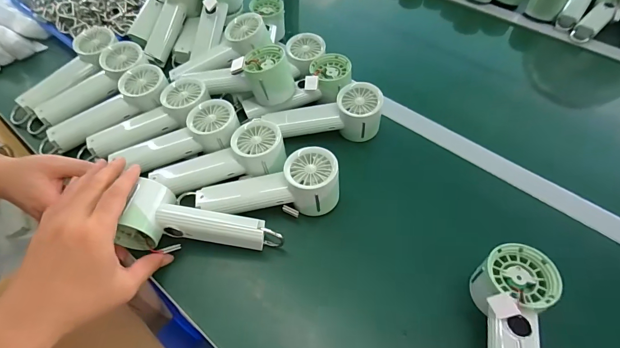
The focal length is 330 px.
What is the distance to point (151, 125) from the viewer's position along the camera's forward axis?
45.6cm

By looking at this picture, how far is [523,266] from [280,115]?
0.348 meters

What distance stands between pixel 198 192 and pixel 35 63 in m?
0.471

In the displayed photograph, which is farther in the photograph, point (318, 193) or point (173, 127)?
point (173, 127)

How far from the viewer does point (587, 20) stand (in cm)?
71.4

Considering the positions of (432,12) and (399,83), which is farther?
(399,83)

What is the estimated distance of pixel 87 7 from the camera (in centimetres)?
61.1

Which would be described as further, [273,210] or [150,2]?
[150,2]

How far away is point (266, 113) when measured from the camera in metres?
0.488

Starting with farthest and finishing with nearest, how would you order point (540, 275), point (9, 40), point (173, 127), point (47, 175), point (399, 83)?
1. point (399, 83)
2. point (9, 40)
3. point (173, 127)
4. point (47, 175)
5. point (540, 275)

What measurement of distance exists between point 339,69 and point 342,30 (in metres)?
0.721

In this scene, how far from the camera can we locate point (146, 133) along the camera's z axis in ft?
1.499

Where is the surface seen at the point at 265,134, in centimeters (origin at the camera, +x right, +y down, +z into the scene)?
(-5.7, -5.1, 42.0)

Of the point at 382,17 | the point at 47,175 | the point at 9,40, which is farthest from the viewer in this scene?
the point at 382,17

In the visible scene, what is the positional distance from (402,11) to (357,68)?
0.270m

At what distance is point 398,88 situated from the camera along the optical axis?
115.0 cm

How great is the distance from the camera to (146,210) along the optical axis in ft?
1.165

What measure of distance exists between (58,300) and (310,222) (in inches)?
10.28

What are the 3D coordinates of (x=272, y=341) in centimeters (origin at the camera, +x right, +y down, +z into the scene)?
(-4.1, 18.0, 35.7)

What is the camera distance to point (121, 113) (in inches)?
18.48

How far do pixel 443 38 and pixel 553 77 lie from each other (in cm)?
63.8

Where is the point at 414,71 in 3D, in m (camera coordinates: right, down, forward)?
(0.336, -0.332, 1.075)

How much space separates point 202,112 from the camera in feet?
1.445
